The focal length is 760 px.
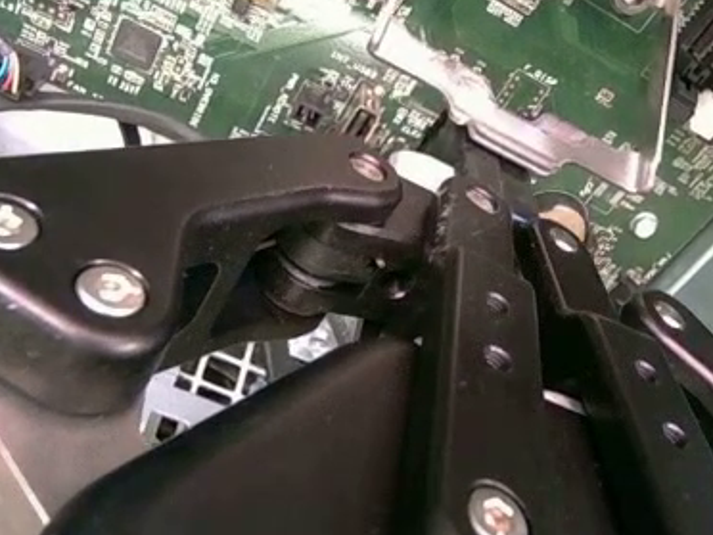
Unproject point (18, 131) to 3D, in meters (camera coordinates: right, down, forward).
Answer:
(-0.099, -0.040, 0.228)

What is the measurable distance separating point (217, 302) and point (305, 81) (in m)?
0.109

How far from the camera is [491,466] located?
68 mm

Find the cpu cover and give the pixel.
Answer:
[551,135]

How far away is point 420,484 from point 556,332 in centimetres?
4.7

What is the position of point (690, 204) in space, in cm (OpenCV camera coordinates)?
(9.6, -1.8, 21.0)

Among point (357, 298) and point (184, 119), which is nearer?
point (357, 298)

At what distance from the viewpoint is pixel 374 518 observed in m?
0.067

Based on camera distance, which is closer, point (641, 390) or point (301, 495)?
point (301, 495)

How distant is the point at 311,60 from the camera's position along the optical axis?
19.2 cm

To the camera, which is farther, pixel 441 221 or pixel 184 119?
pixel 184 119

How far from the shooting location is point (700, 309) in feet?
0.684

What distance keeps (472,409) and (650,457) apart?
0.82 inches

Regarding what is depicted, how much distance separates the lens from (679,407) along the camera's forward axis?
0.294 ft

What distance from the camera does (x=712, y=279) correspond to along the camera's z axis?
0.682 ft

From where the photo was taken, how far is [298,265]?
11.2cm

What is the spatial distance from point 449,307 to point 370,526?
0.097 feet

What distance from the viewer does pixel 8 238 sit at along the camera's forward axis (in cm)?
7.1
